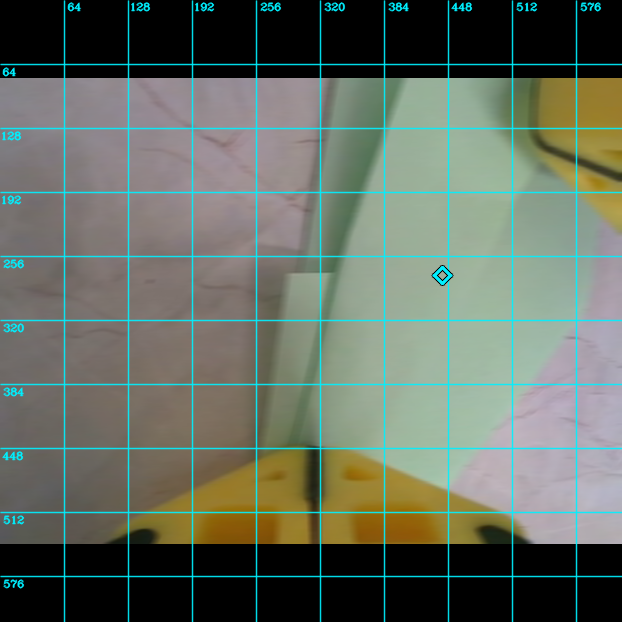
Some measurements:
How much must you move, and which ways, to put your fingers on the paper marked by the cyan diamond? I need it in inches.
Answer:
right 1.1; up 1.1; forward 1.1
